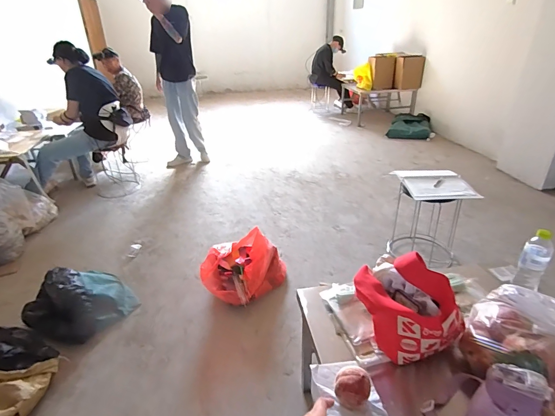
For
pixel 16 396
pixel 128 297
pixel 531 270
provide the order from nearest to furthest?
pixel 531 270, pixel 16 396, pixel 128 297

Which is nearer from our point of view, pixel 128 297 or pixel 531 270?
pixel 531 270

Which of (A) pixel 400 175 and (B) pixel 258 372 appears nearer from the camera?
(B) pixel 258 372

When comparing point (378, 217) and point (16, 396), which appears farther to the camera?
point (378, 217)

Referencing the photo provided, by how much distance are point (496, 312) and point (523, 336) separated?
0.080 m

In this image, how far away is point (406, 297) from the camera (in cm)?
79.4

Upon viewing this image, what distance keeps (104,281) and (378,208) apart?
1776 millimetres

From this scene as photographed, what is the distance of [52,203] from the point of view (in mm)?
2462

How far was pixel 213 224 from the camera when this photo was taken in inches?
89.80

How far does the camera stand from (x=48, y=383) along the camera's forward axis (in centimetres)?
125.3

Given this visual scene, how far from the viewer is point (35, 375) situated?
49.33 inches

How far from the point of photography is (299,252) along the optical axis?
1.919m

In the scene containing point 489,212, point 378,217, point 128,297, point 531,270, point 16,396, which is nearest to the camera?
point 531,270

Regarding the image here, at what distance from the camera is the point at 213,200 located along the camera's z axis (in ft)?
8.436

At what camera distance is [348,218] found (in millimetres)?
2331

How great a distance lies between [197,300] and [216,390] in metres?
0.485

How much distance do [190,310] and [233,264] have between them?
30.1 cm

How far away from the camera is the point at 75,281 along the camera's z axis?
1579 millimetres

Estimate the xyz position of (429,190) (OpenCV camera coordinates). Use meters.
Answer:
(0.730, -0.084, 1.622)

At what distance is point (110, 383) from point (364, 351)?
1.030 metres

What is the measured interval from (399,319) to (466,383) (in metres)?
0.199

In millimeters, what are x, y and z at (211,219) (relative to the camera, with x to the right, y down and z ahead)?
(-469, 80, 2334)

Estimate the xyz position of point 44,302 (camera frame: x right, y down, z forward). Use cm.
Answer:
(-113.4, 45.9, 159.1)
